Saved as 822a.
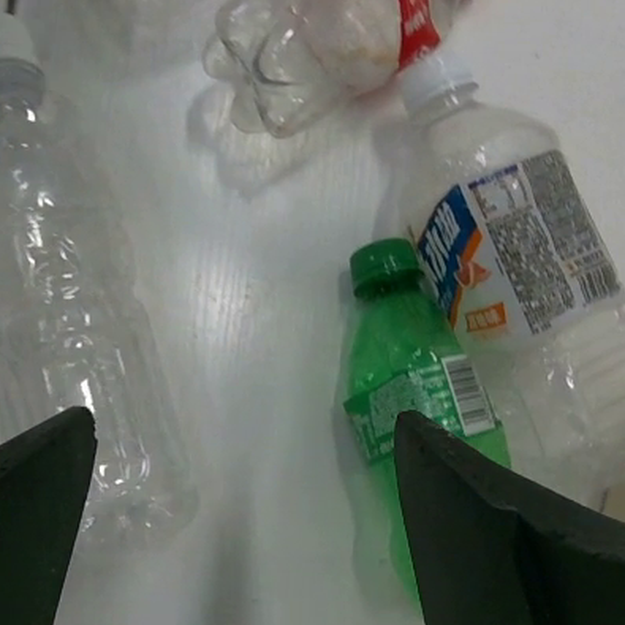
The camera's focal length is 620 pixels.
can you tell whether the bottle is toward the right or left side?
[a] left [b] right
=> a
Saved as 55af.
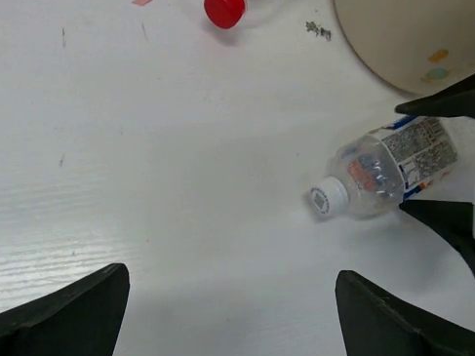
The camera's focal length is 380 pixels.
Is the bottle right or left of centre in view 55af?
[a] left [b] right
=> b
